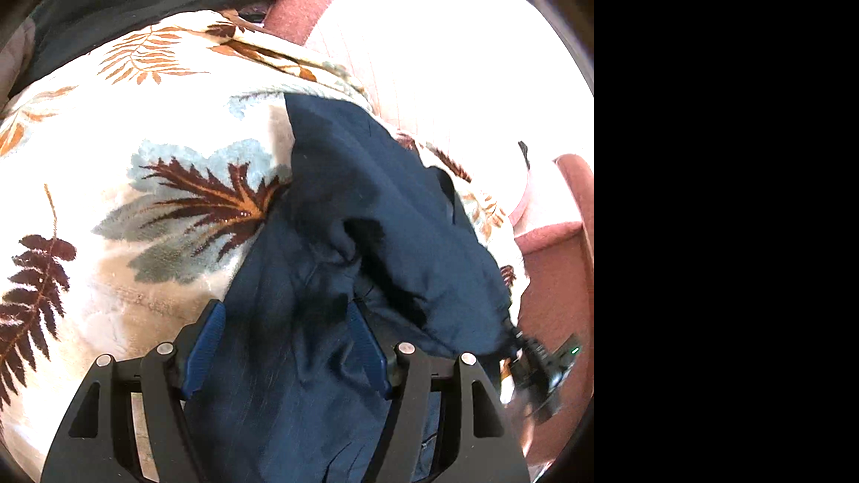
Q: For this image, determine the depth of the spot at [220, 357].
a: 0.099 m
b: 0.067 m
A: a
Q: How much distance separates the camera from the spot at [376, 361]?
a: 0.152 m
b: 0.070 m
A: b
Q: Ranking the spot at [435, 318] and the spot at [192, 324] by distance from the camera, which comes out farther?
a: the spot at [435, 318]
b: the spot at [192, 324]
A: a
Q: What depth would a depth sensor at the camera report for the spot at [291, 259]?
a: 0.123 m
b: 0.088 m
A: a
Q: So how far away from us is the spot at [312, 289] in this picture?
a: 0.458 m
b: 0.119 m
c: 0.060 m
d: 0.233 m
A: b
